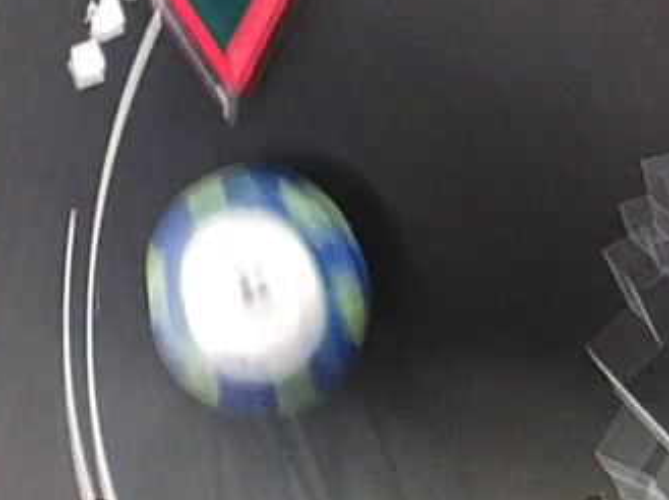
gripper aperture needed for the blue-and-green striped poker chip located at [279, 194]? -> It's about 4.3 centimeters across.
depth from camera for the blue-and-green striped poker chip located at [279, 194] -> 12.9 centimeters from the camera.
